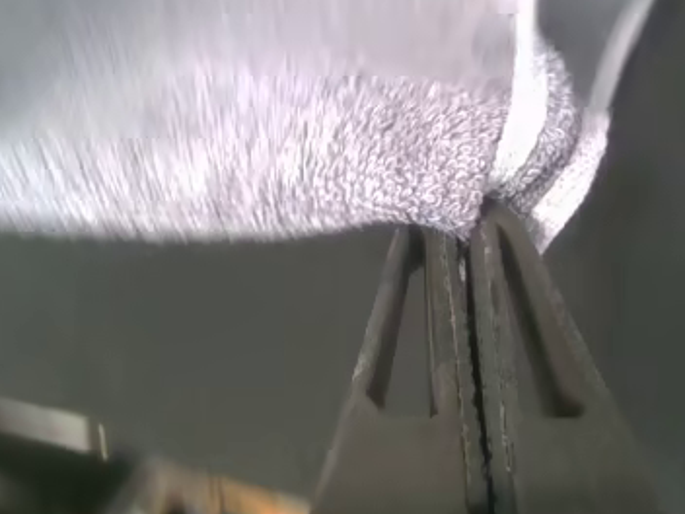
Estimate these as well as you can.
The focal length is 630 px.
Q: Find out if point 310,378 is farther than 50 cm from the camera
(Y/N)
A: N
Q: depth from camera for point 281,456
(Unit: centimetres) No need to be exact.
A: About 29 cm
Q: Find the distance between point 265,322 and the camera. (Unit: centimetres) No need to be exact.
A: About 27 cm
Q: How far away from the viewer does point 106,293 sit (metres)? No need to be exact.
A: About 0.28 m
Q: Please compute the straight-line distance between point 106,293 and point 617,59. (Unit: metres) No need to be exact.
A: About 0.22 m
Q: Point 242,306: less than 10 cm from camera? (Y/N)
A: N
